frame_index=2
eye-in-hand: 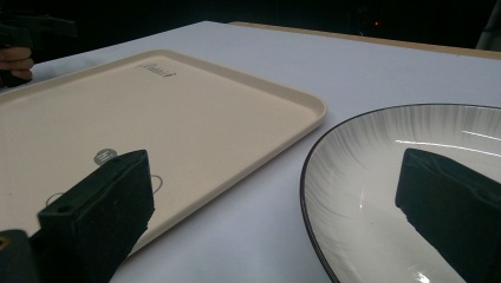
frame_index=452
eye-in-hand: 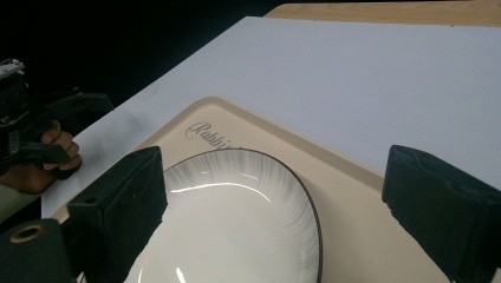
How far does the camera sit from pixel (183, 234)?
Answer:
Roughly 8.9 inches.
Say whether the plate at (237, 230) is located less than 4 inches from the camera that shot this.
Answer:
no
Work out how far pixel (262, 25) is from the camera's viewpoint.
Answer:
I'd estimate 19.4 inches.
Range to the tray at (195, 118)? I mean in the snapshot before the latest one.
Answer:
Depth: 10.3 inches.
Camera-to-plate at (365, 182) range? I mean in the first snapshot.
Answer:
The plate at (365, 182) sits about 6.5 inches away.
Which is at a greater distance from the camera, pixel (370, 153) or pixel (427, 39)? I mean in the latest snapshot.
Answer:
Pixel (427, 39) is further away.
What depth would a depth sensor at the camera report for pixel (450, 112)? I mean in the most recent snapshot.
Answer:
Approximately 8.4 inches.
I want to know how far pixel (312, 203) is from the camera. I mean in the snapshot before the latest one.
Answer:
It's 5.1 inches away.
